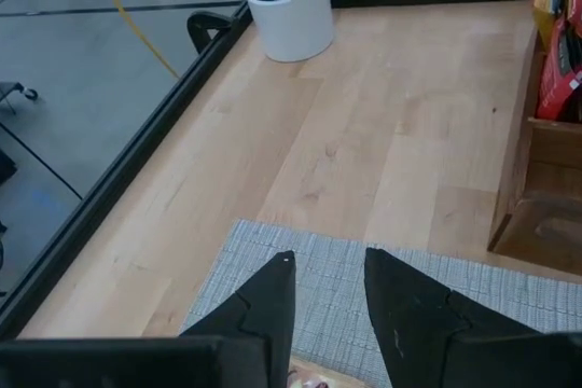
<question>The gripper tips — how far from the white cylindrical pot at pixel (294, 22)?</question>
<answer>35.2 cm.</answer>
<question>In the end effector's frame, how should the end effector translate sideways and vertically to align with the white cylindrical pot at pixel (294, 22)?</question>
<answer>1.0 cm left, then 10.7 cm up.</answer>
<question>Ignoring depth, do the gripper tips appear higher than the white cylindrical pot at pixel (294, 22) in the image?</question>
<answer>No.</answer>
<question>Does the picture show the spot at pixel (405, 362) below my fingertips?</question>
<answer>Yes.</answer>
